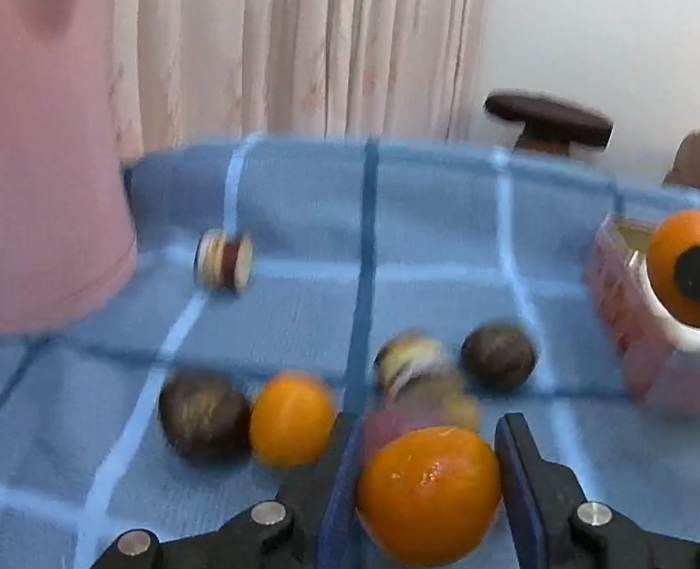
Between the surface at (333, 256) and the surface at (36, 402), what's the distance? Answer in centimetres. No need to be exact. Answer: 22 cm.
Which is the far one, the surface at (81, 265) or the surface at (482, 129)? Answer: The surface at (482, 129).
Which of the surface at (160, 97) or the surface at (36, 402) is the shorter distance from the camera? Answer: The surface at (36, 402).
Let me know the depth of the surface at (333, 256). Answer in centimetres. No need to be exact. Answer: 32 cm.
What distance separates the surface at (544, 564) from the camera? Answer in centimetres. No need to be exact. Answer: 6 cm.
